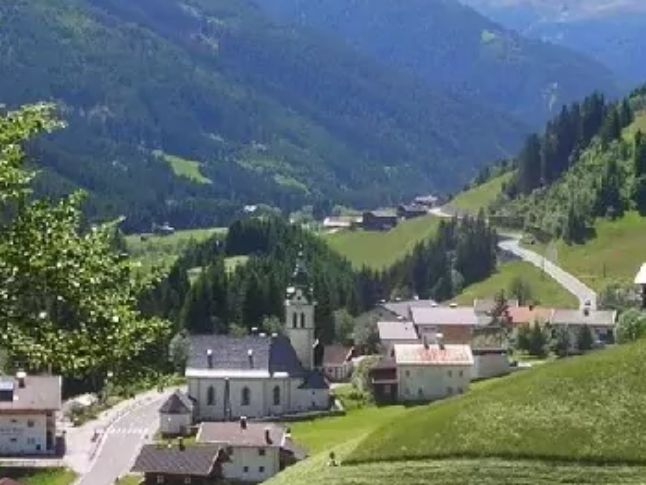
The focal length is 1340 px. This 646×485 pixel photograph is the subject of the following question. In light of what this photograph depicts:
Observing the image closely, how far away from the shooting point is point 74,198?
20284 mm

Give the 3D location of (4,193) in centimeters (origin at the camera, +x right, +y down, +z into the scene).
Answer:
(-401, -62, 1722)

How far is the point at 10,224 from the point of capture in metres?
18.3

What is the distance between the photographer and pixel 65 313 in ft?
59.4

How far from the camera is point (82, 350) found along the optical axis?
59.4 ft

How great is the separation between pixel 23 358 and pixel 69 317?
2.64ft

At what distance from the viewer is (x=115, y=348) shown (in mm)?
18284

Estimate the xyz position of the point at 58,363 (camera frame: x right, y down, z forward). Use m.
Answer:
(-3.55, 1.64, 18.30)

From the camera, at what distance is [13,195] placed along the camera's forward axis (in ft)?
57.5

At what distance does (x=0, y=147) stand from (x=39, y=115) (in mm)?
1516

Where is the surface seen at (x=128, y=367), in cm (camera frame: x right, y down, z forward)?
(-275, 178, 1925)

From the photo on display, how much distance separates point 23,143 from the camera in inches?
777

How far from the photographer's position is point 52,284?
1769 cm

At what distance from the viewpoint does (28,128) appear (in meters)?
18.6
